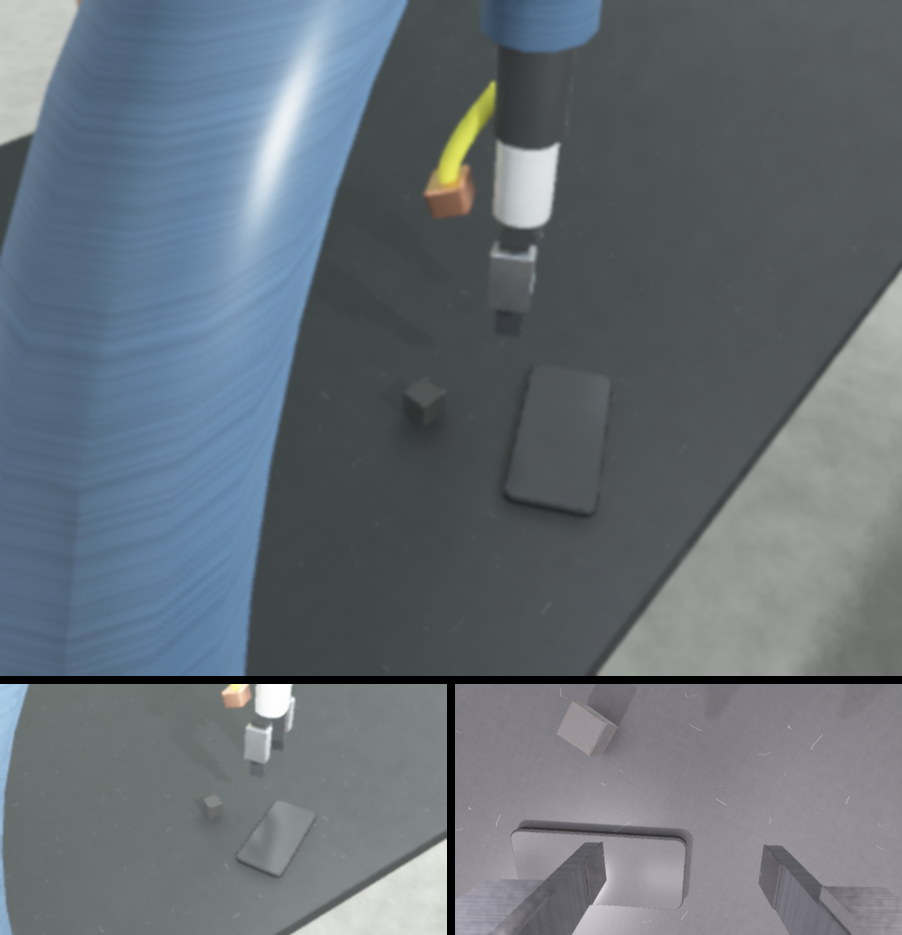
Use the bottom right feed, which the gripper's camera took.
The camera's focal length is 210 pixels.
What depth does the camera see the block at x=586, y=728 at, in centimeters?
13.2cm.

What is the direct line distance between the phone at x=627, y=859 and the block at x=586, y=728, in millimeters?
106mm.

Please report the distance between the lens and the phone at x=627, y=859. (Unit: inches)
7.0in.

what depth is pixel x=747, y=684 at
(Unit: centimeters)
14.5cm.

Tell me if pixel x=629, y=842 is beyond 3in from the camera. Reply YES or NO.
YES.

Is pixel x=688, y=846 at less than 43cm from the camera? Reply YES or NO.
YES.

